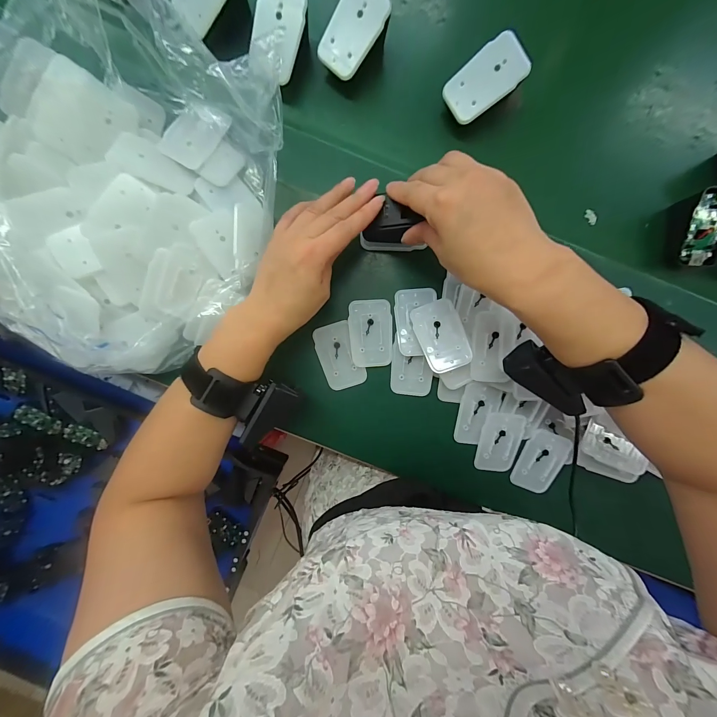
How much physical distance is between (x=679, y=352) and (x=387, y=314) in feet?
0.72

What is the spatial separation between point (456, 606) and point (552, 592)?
0.06 m

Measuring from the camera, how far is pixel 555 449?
0.33m

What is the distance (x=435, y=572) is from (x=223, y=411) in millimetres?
199

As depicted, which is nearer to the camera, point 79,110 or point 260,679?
point 260,679

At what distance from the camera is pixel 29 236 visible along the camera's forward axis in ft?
0.84

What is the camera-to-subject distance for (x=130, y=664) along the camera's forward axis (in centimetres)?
15.5

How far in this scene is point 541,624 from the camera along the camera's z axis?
17.7 centimetres

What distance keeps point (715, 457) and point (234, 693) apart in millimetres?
287

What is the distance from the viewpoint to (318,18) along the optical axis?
279 millimetres

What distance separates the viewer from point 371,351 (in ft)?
1.07

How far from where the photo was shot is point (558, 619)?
0.17 metres

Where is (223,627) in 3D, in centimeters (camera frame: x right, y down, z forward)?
(-8.5, 16.9, 19.2)

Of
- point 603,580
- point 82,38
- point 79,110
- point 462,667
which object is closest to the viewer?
point 462,667

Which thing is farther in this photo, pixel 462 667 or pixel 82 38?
pixel 82 38

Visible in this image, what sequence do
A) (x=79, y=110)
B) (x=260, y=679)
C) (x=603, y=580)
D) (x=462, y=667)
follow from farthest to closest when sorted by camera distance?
(x=79, y=110) → (x=603, y=580) → (x=462, y=667) → (x=260, y=679)

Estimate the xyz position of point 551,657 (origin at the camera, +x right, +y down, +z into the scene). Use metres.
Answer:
(0.103, 0.160, 0.163)

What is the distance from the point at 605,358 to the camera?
19.3cm

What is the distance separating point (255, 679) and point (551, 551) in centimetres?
19.0

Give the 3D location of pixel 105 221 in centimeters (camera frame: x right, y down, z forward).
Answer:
(-22.3, -12.1, 27.0)

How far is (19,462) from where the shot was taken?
20.19 inches

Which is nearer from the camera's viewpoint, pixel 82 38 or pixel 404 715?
pixel 404 715

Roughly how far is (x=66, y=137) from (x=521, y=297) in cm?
40.5
